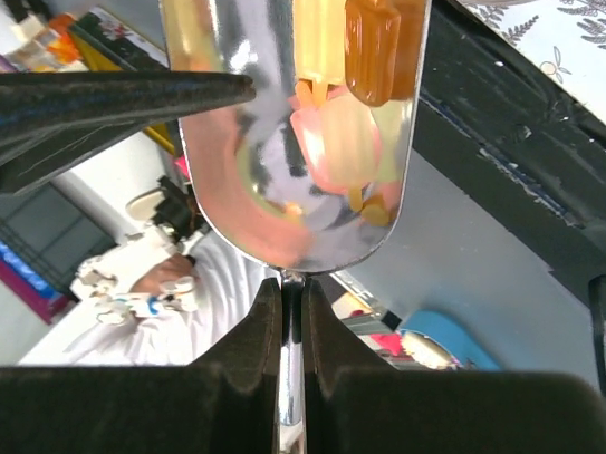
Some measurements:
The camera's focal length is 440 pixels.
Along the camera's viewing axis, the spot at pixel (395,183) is 128 millimetres out.
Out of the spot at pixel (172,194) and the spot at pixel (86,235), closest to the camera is the spot at pixel (172,194).
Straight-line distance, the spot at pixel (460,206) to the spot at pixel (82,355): 907 millimetres.
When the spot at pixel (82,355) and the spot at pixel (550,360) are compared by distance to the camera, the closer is the spot at pixel (550,360).
